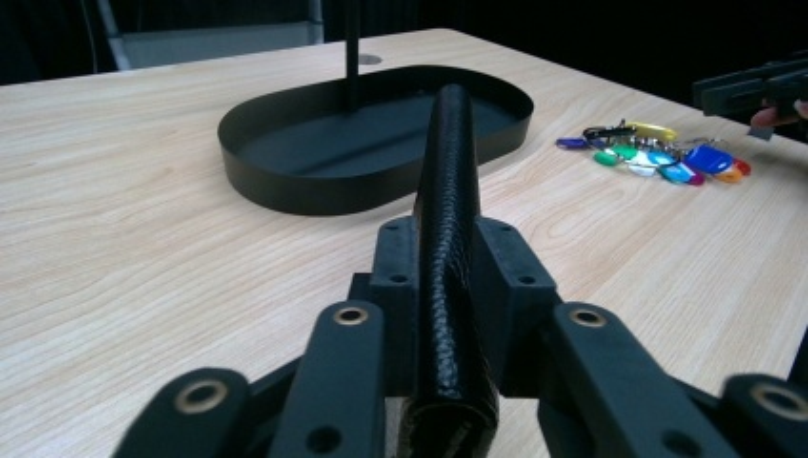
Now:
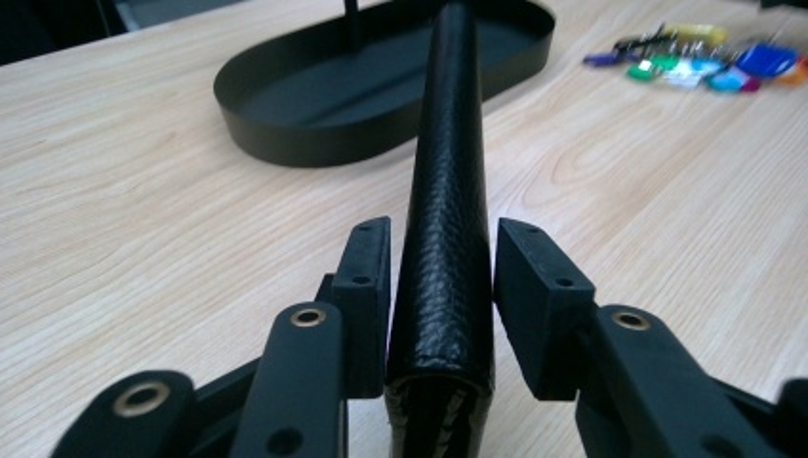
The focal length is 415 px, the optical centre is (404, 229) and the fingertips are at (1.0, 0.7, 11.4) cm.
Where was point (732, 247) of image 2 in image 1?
[687, 318]
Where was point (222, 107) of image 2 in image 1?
[223, 149]
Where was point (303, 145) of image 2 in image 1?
[298, 193]
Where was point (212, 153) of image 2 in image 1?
[207, 192]
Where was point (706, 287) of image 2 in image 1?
[664, 354]
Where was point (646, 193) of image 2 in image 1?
[612, 265]
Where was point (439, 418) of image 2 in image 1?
[440, 452]
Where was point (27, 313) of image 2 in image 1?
[1, 337]
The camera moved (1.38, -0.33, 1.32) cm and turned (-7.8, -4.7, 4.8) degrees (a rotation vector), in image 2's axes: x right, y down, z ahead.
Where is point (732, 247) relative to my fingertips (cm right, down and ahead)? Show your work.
In image 1: (687, 318)
Lens distortion: small
Corrected for the turn = (687, 318) rotated by (7.8, 4.7, -4.8) degrees = (739, 238)
Disparity in y = 238 - 247 = -9 px, too small to triangulate
Depth by eye ≈ 20.8 cm
Right of the camera ≈ 16.7 cm
Down from the camera ≈ 0.9 cm
From the fingertips = (right, down, depth) - fingertips = (16.7, 0.9, 20.8) - (1.0, 0.7, 11.4) = (15.7, 0.2, 9.4) cm
Between the fingers? no
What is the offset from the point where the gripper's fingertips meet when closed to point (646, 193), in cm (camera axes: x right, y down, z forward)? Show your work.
In image 1: (612, 265)
Lens distortion: small, but the shift is too small to rely on once the turn is undone
Depth by eye ≈ 23.8 cm
Right of the camera = (x - centre x) * depth / focal length = (646 - 404) * 23.8 / 415 = 13.9 cm
Down from the camera = (y - centre y) * depth / focal length = (193 - 229) * 23.8 / 415 = -2.1 cm
From the fingertips = (right, down, depth) - fingertips = (13.9, -2.1, 23.8) - (1.0, 0.7, 11.4) = (12.9, -2.8, 12.4) cm
Between the fingers? no
